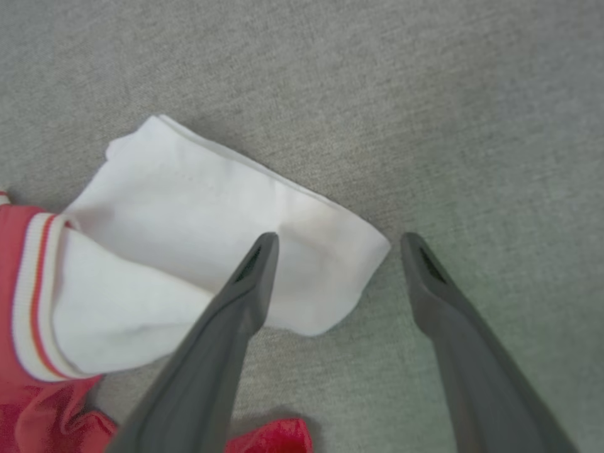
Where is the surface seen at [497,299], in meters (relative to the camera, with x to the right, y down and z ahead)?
(0.070, 0.026, 0.102)

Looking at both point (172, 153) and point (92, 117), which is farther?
point (92, 117)

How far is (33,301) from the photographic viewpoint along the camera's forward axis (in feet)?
0.33

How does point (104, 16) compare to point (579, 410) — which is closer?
point (579, 410)

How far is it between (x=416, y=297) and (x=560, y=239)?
0.06 m

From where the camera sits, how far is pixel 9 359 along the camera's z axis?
105 mm

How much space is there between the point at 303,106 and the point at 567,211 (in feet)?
0.33

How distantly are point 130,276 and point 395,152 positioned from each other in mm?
96

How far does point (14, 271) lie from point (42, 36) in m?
0.12

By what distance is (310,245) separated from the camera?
0.12 metres

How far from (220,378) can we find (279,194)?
0.221ft

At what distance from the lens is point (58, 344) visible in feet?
0.33

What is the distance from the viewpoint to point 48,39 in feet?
0.49

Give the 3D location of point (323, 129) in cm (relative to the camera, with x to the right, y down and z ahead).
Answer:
(0.8, -3.6, 11.4)

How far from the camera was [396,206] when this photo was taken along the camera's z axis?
0.356 feet

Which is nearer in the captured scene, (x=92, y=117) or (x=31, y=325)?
(x=31, y=325)

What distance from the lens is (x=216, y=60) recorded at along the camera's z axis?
0.409ft

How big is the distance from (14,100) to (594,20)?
247 mm

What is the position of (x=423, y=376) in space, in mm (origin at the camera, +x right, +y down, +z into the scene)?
(46, 57, 112)

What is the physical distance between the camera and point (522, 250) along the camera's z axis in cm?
9.9

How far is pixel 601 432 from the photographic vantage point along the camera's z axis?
0.10m
